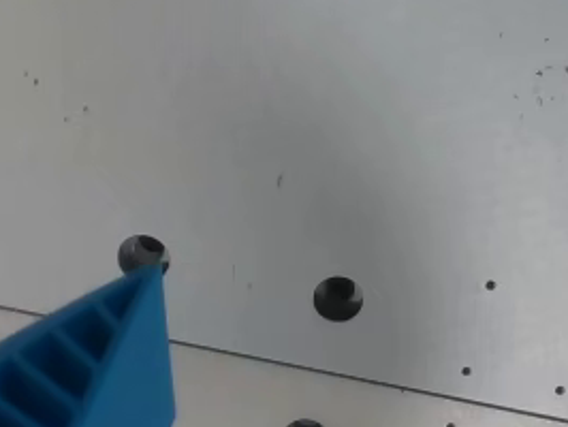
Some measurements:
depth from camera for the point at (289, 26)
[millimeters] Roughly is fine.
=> 432 mm.
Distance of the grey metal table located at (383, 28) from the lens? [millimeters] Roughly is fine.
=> 429 mm.
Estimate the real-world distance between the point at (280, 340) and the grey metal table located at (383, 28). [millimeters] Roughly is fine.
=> 123 mm.
